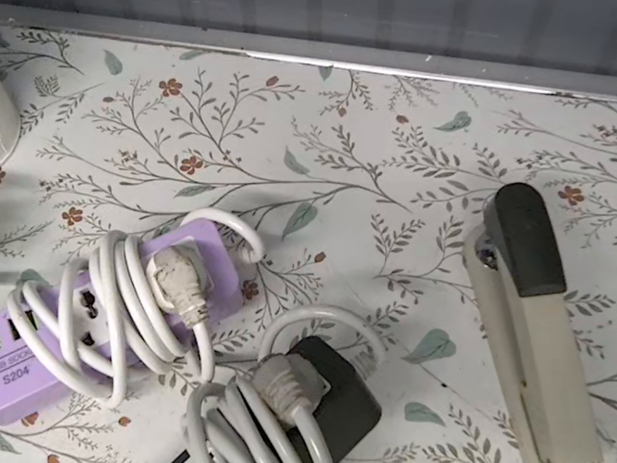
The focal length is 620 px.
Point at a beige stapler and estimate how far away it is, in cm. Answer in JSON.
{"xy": [509, 249], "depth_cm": 33.3}
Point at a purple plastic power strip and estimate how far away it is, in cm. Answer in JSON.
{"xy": [10, 388], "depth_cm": 32.8}
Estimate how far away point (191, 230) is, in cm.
35.4
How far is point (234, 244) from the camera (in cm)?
40.6
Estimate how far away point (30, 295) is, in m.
0.331
